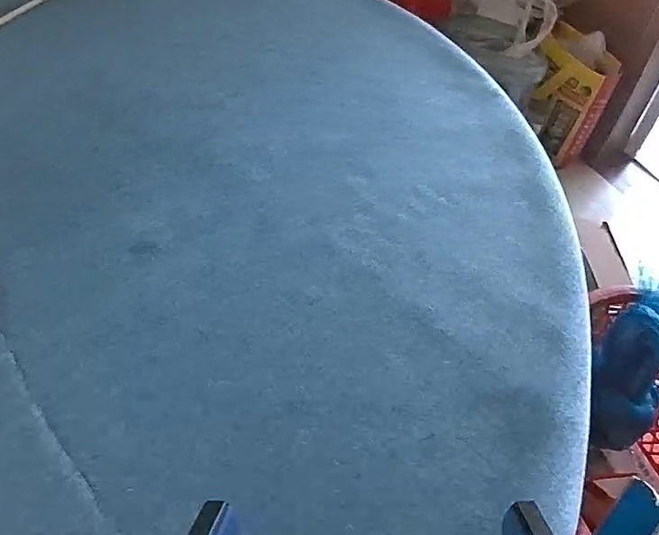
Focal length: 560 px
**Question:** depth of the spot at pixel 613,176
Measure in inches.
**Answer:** 58.2 in

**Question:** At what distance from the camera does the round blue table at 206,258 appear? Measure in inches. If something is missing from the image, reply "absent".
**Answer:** 10.1 in

